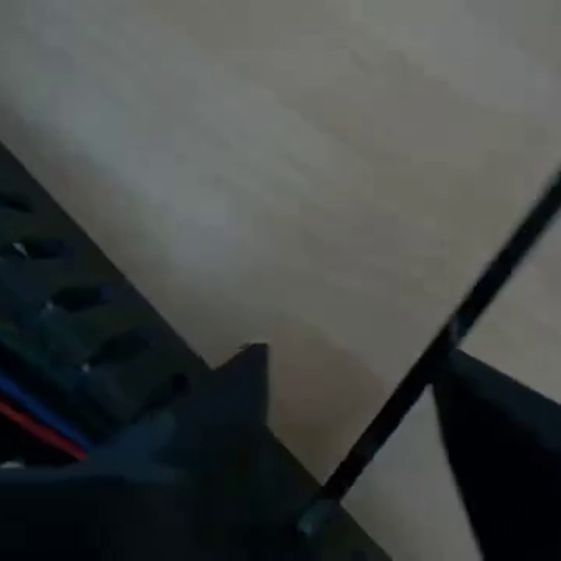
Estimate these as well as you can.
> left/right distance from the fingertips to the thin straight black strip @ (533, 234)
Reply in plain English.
The left/right gap between the gripper fingers and the thin straight black strip @ (533, 234) measures 1.9 inches right.
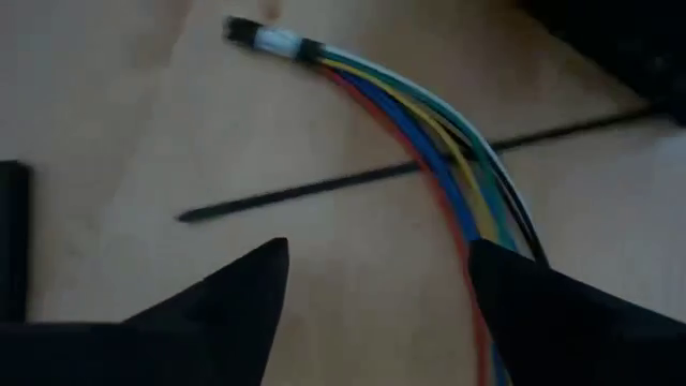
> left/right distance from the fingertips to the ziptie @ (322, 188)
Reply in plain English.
The left/right gap between the gripper fingers and the ziptie @ (322, 188) measures 0.8 inches left.
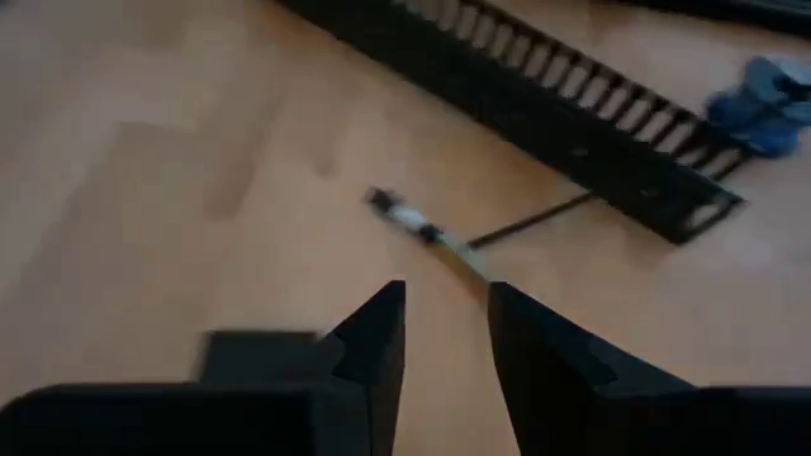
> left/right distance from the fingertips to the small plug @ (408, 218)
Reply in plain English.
The left/right gap between the gripper fingers and the small plug @ (408, 218) measures 0.4 inches left.
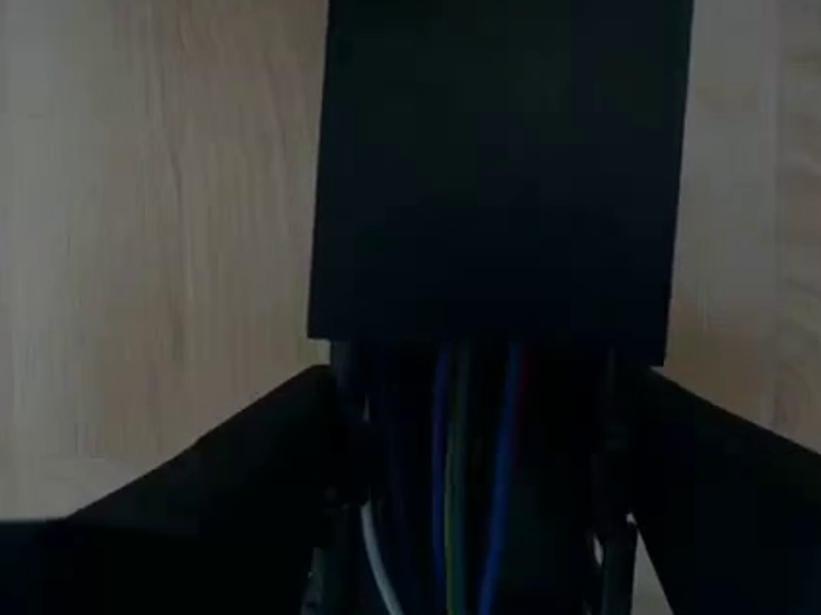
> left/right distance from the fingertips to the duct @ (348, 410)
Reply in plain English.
The left/right gap between the gripper fingers and the duct @ (348, 410) measures 0.9 inches left.
